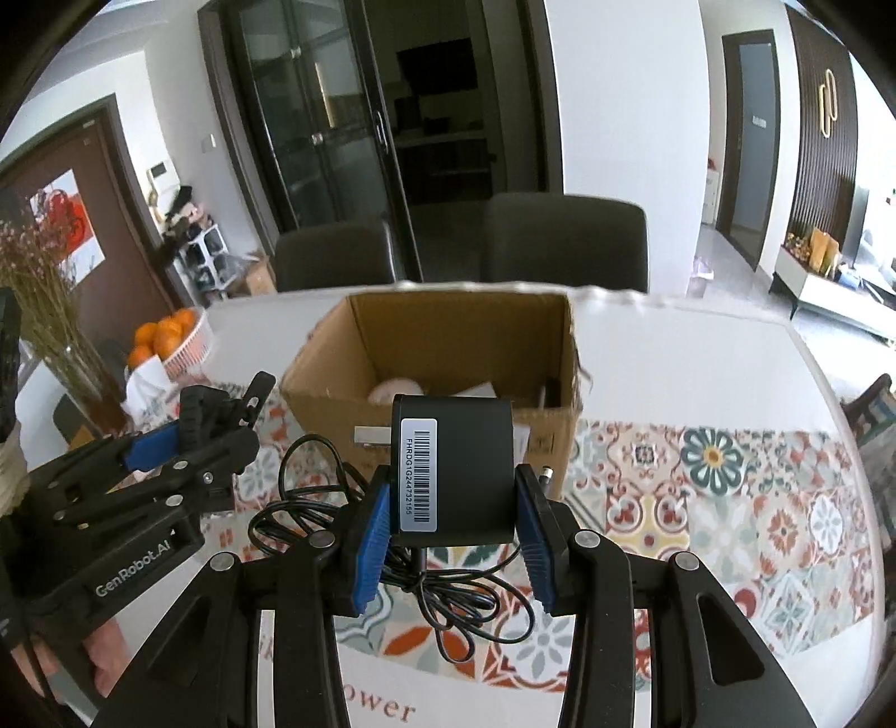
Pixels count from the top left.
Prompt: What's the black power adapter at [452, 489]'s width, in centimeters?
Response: 4.0 cm

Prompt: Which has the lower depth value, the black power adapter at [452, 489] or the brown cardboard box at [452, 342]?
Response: the black power adapter

